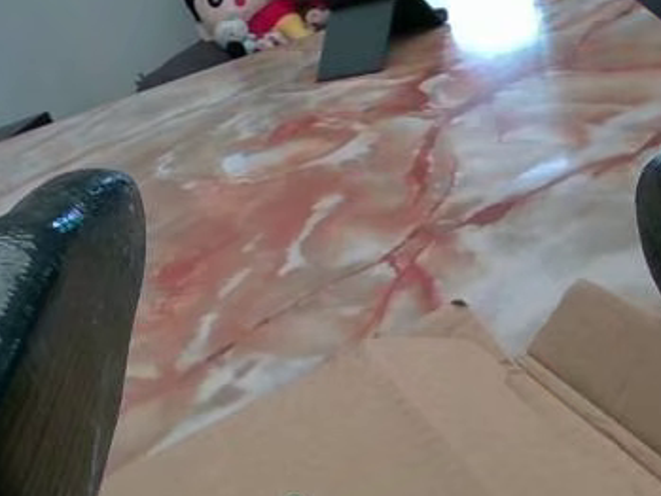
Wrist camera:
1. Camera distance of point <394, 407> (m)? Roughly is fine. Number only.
0.22
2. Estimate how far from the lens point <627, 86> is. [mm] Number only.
406
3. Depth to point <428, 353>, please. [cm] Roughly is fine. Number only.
24
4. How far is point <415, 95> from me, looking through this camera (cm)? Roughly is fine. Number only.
52
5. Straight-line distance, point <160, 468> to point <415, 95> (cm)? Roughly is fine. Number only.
34
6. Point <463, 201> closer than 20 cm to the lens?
nope
